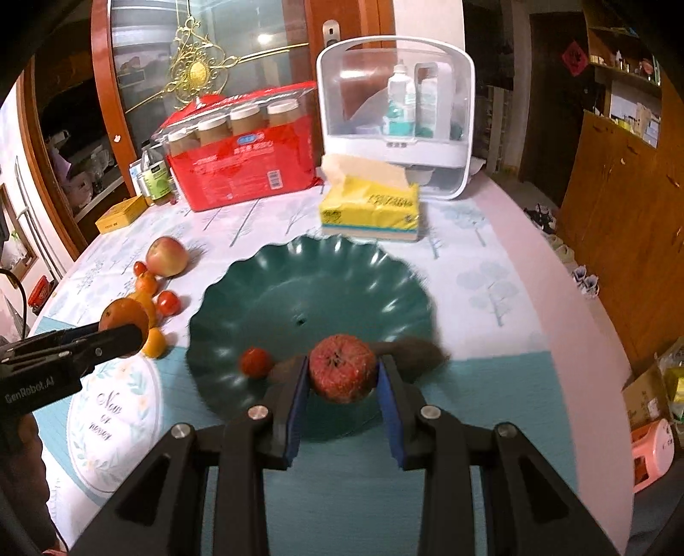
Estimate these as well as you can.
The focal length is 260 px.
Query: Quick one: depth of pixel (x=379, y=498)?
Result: ~0.15 meters
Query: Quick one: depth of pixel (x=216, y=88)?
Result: ~0.45 meters
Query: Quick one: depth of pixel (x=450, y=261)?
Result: ~0.31 meters
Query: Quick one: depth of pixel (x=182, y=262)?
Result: ~0.33 meters
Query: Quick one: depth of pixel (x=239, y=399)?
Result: ~0.20 meters
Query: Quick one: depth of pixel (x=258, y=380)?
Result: ~0.21 meters
